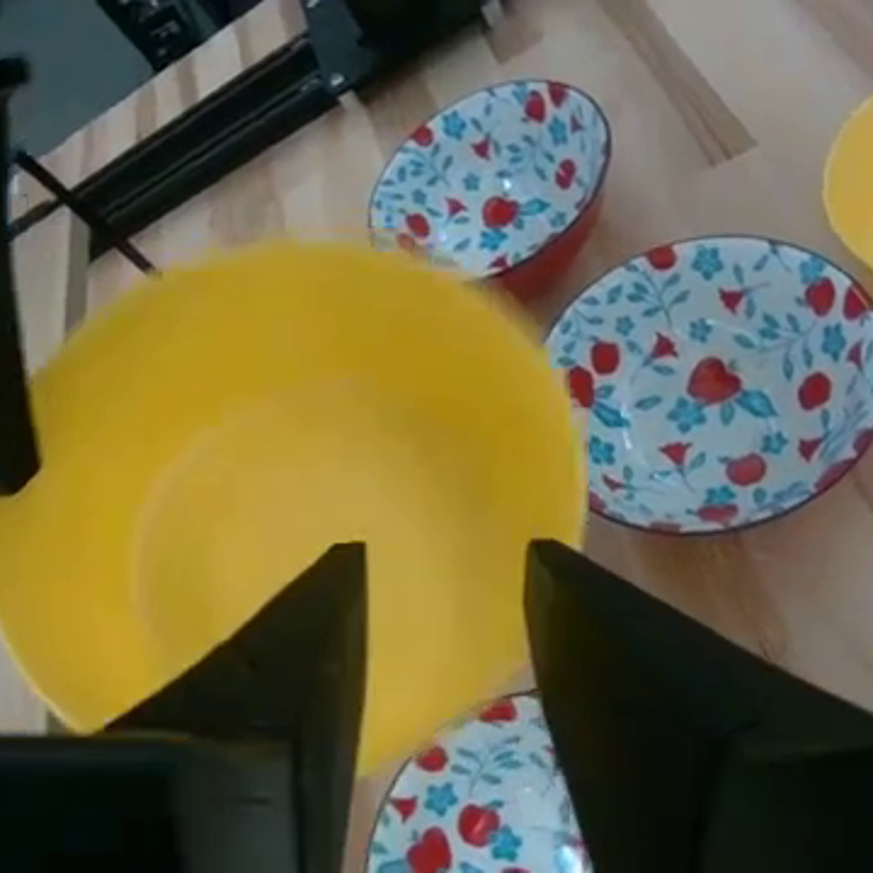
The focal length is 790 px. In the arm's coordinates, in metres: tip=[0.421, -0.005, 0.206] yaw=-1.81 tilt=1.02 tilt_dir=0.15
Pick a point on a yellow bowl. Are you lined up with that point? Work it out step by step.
Yellow bowl: at (309, 401)
Where the gripper would land if lowered vertically: (742, 784)
Gap right in the image ≈ -0.047 m
Gap up in the image ≈ 0.064 m
Image right, in the arm's axes = (cos(yaw), sin(yaw)) = (cos(-1.81), sin(-1.81)) = (-0.237, -0.972)
Image up, in the arm's axes = (-sin(yaw), cos(yaw)) = (0.972, -0.237)
Move = gap right * image right + gap up * image up = -0.047 * (-0.237, -0.972) + 0.064 * (0.972, -0.237) = (0.073, 0.031) m
Goal = tip + move = (0.421, -0.005) + (0.073, 0.031) = (0.494, 0.026) m
Length of the move = sqrt(0.073^2 + 0.031^2) = 0.079 m
Lined up (within 0.02 m)? 0.079 >= 0.02, so no
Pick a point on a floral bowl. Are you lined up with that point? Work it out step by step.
Floral bowl: at (476, 813)
Where the gripper would land if lowered vertically: (742, 784)
Gap right in the image ≈ -0.087 m
Gap up in the image ≈ -0.007 m
Image right, in the arm's axes = (cos(yaw), sin(yaw)) = (cos(-1.81), sin(-1.81)) = (-0.237, -0.972)
Image up, in the arm's axes = (-sin(yaw), cos(yaw)) = (0.972, -0.237)
Move = gap right * image right + gap up * image up = -0.087 * (-0.237, -0.972) + (-0.007) * (0.972, -0.237) = (0.014, 0.086) m
Goal = tip + move = (0.421, -0.005) + (0.014, 0.086) = (0.435, 0.081) m
Length of the move = sqrt(0.014^2 + 0.086^2) = 0.087 m
Lined up (within 0.02 m)? 0.087 >= 0.02, so no
